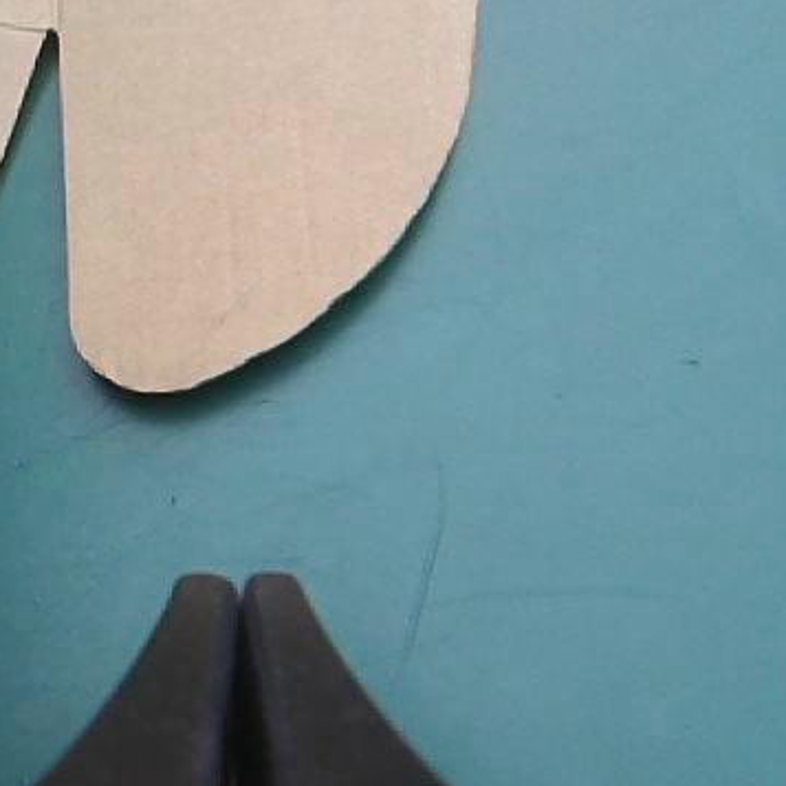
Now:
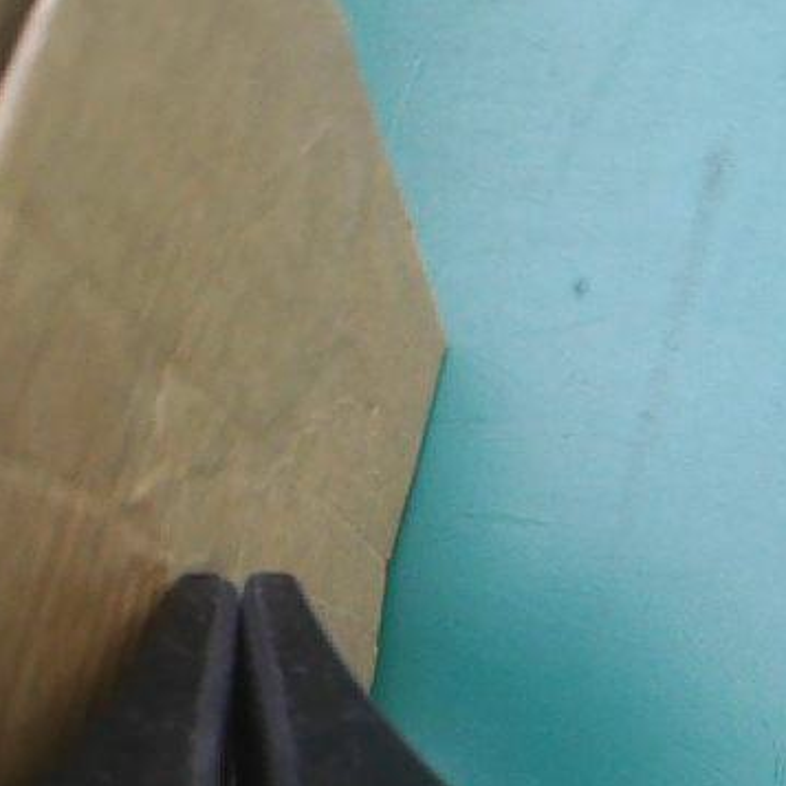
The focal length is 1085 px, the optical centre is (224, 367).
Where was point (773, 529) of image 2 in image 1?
out of view
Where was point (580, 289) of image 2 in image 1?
out of view
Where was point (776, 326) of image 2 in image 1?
out of view
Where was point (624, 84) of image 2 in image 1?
out of view
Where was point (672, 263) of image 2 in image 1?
out of view
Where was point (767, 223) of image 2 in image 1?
out of view
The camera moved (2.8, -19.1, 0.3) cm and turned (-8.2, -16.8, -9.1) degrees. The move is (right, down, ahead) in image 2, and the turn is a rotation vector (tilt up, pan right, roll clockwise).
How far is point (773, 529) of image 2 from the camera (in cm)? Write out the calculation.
Match in image 1: out of view, so can't triangulate
Depth ~ 22.4 cm
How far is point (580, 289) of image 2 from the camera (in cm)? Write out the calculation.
Match in image 1: out of view, so can't triangulate
Depth ~ 24.5 cm
